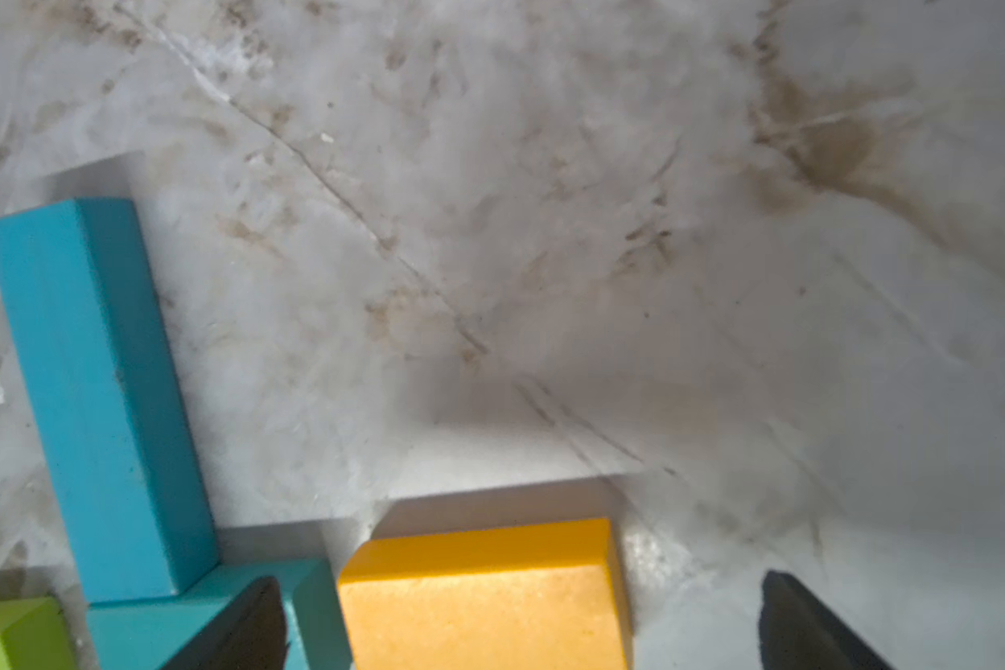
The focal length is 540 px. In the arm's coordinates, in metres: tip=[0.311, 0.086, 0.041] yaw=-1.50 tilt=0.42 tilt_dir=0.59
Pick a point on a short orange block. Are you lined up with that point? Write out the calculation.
Short orange block: pixel (488, 611)
Spot straight below the gripper: (543, 562)
Offset right in the picture ≈ -0.011 m
Offset up in the picture ≈ -0.011 m
Picture right, in the arm's axes = (cos(yaw), sin(yaw)) = (cos(-1.50), sin(-1.50)) = (0.071, -0.997)
Picture up, in the arm's axes = (-sin(yaw), cos(yaw)) = (0.997, 0.071)
Move = offset right · picture right + offset up · picture up = -0.011 · (0.071, -0.997) + (-0.011) · (0.997, 0.071) = (-0.012, 0.010) m
Target = tip + move = (0.311, 0.086) + (-0.012, 0.010) = (0.299, 0.096) m
Length of the move = √((-0.012)² + 0.010²) = 0.016 m
Lined up (within 0.02 m)? 0.016 < 0.02, so yes
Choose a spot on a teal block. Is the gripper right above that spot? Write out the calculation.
Teal block: pixel (313, 624)
Spot straight below the gripper: (543, 562)
Offset right in the picture ≈ -0.055 m
Offset up in the picture ≈ -0.024 m
Picture right, in the arm's axes = (cos(yaw), sin(yaw)) = (cos(-1.50), sin(-1.50)) = (0.071, -0.997)
Picture up, in the arm's axes = (-sin(yaw), cos(yaw)) = (0.997, 0.071)
Move = offset right · picture right + offset up · picture up = -0.055 · (0.071, -0.997) + (-0.024) · (0.997, 0.071) = (-0.028, 0.053) m
Target = tip + move = (0.311, 0.086) + (-0.028, 0.053) = (0.283, 0.139) m
Length of the move = √((-0.028)² + 0.053²) = 0.060 m
Lined up (within 0.02 m)? 0.060 ≥ 0.02, so no
